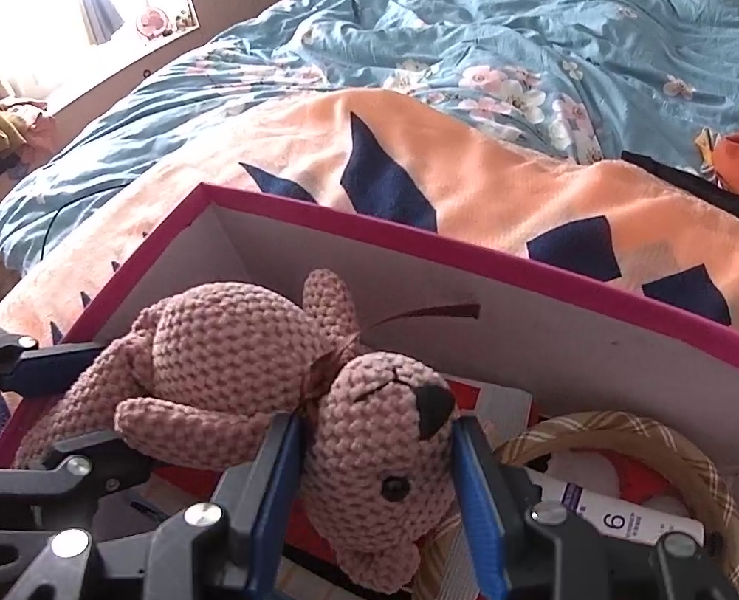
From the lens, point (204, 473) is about 7.9 inches away.
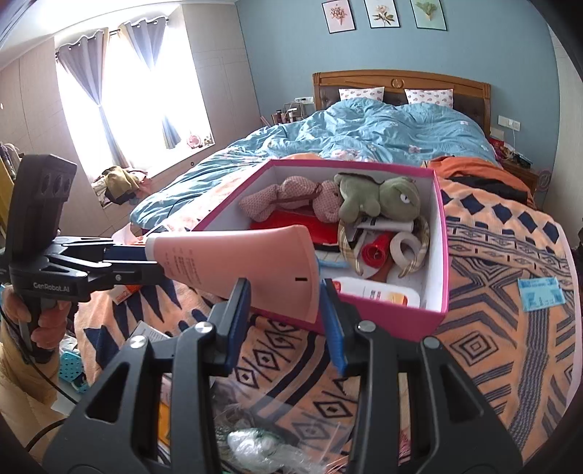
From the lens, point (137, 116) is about 74.9 inches away.
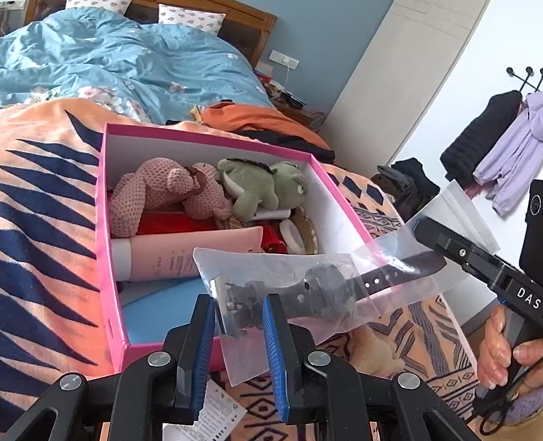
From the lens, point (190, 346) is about 2.9 inches away.
